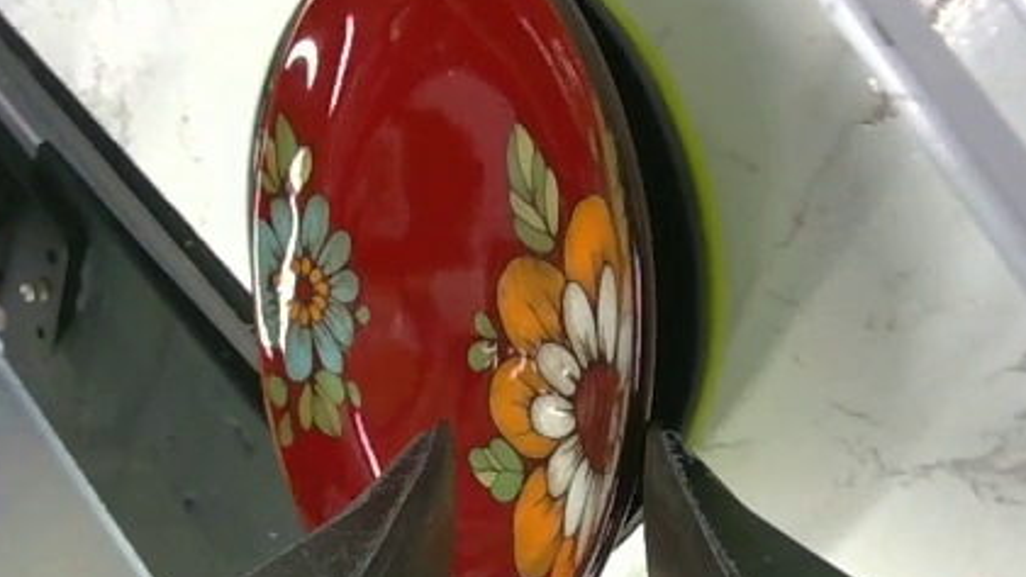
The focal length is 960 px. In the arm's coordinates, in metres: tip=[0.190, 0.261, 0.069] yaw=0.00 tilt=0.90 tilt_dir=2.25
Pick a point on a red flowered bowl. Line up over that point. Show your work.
Red flowered bowl: at (454, 232)
Going straight down, the gripper lands at: (621, 422)
Offset right in the picture ~ -0.065 m
Offset up in the picture ~ 0.026 m
Picture right, in the arm's axes = (cos(yaw), sin(yaw)) = (cos(0.00), sin(0.00)) = (1.000, 0.000)
Picture up, in the arm's axes = (-sin(yaw), cos(yaw)) = (0.000, 1.000)
Move = offset right * picture right + offset up * picture up = -0.065 * (1.000, 0.000) + 0.026 * (0.000, 1.000) = (-0.065, 0.026) m
New position = tip + move = (0.190, 0.261) + (-0.065, 0.026) = (0.125, 0.287) m
Distance to move = sqrt((-0.065)**2 + 0.026**2) = 0.070 m
Lined up before moving (within 0.02 m)? 0.070 >= 0.02, so no
